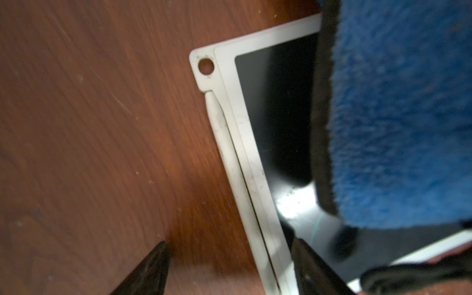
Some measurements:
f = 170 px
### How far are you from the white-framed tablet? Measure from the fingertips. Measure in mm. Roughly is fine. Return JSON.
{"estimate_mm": 84}

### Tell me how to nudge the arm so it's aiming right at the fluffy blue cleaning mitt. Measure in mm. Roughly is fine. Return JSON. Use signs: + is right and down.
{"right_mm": 57, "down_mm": -72}

